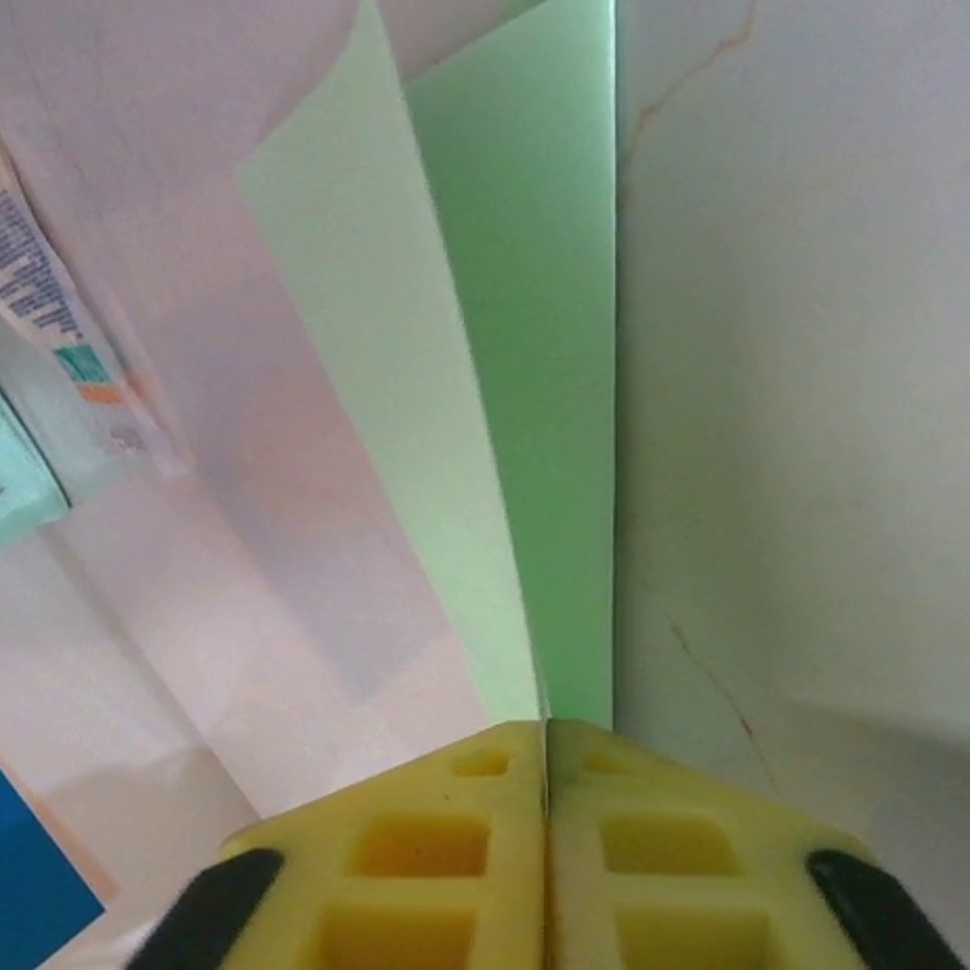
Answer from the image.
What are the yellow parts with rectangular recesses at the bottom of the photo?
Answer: They appear to be the fingers of the gripper.
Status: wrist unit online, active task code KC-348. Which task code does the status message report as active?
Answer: KC-348
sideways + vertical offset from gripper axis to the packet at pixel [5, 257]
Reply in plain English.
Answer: 6.6 inches to the left and 0.7 inches up.
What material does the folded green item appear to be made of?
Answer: Paper or thin card.
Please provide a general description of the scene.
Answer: A pair of yellow gripper fingers extends from the bottom of the view, with a folded green sheet between or just beyond their tips. The surroundings are pale surfaces, with thin brownish vein-like lines on the right. Part of a printed wrapper or tube, a teal item and a dark blue item are visible along the left side.
